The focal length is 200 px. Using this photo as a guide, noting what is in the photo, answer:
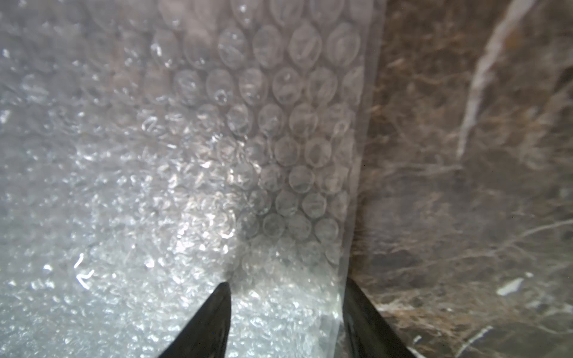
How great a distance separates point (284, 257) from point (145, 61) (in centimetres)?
8.3

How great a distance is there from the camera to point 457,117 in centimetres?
6.4

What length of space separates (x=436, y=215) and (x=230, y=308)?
9.9 centimetres

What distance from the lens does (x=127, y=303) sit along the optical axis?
10.5 centimetres

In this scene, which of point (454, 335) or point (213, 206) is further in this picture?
point (454, 335)

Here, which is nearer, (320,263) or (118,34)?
(118,34)

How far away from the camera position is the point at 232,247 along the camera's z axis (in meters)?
0.087

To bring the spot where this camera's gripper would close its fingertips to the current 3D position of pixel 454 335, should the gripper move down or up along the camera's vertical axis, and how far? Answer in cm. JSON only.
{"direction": "down", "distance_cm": 2.5}

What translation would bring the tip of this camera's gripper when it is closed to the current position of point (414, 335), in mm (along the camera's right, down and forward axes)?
(67, 27, 10)

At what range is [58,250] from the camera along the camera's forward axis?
3.71 inches

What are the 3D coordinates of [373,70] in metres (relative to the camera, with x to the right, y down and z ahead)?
(0.026, -0.030, 0.060)

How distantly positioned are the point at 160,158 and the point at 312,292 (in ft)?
0.275

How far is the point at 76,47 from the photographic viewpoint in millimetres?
64

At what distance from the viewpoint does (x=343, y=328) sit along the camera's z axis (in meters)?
0.102

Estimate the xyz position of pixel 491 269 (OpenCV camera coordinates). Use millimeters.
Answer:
(88, 36, 85)

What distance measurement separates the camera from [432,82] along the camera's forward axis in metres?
0.060

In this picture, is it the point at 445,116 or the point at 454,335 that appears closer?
the point at 445,116

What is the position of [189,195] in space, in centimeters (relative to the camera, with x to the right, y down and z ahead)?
(-3.8, 0.6, 7.9)

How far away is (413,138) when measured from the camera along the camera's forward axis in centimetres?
6.7

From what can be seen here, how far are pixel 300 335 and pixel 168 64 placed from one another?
125mm

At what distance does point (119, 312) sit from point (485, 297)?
0.183 metres

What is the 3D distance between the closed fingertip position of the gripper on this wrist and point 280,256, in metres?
0.021

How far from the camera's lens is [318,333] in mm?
103

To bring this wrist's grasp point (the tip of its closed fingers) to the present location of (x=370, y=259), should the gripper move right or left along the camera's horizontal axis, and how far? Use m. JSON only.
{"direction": "right", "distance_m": 0.037}
